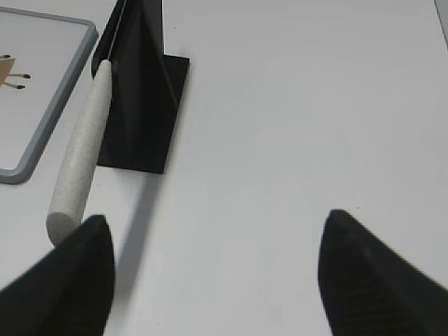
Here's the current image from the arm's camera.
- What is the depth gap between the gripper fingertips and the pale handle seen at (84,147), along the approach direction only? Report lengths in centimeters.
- 16.2 centimeters.
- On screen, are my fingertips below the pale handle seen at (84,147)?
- Yes.
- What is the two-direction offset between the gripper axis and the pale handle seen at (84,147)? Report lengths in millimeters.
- 81 millimeters to the left; 40 millimeters down.
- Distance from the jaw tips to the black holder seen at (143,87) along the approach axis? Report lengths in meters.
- 0.301 meters.
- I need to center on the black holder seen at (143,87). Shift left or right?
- Left.
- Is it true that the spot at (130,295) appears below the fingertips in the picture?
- Yes.
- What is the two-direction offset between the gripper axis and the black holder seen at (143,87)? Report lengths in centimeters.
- 6.3 centimeters to the left; 4.3 centimeters down.
